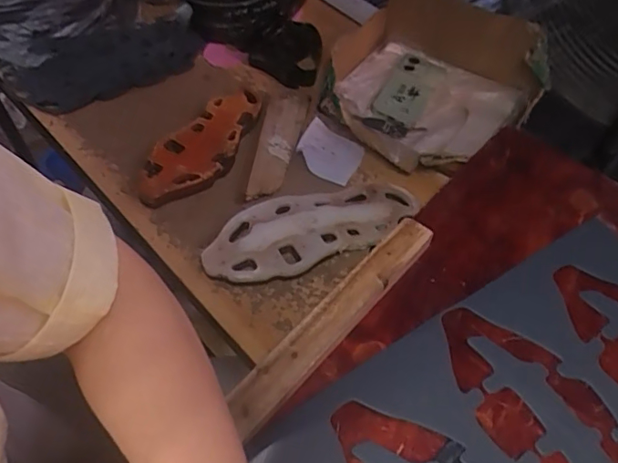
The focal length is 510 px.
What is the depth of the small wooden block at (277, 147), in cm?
77.3
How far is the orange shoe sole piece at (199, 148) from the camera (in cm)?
75.9
